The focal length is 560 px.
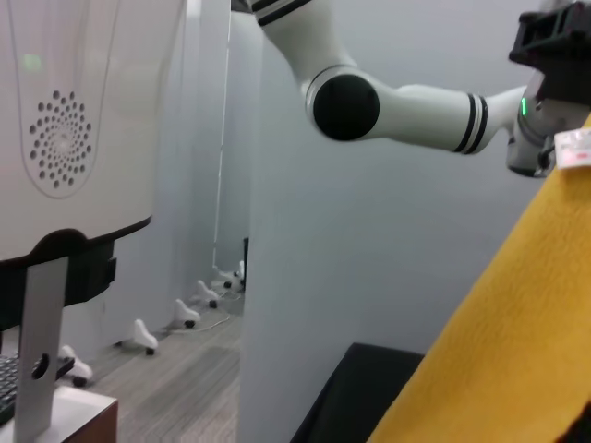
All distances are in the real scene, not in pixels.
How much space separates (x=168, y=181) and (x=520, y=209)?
6.363 ft

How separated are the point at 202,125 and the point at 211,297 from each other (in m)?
0.894

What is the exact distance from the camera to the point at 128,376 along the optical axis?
2.116 metres

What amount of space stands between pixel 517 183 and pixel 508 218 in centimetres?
4.6

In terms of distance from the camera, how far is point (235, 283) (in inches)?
126.84

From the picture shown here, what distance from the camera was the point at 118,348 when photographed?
91.22 inches

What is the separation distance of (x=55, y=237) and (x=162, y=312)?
2388 millimetres

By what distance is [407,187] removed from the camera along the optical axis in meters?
0.742

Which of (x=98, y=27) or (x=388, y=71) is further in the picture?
(x=388, y=71)

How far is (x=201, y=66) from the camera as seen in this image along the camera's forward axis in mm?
2699

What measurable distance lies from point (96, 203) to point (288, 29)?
10.31 inches

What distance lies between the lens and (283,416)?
83.2 centimetres

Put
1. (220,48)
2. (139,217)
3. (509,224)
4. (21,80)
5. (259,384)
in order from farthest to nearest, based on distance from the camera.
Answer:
(220,48) → (259,384) → (509,224) → (139,217) → (21,80)

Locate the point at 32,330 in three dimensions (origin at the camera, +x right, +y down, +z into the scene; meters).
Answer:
(-0.363, 0.145, 0.764)

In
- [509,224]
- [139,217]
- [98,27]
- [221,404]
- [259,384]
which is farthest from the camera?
[221,404]

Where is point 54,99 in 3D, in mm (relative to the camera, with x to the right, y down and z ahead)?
(-105, -53, 240)

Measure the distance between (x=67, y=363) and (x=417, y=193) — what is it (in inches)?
26.92

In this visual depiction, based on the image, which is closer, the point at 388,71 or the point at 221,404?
the point at 388,71

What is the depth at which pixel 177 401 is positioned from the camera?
1.970 m

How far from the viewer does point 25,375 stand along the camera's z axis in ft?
2.520

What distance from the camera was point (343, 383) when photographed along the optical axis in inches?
26.12

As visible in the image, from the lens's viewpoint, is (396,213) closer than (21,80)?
No

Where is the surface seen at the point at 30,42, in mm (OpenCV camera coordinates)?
(-106, -71, 221)
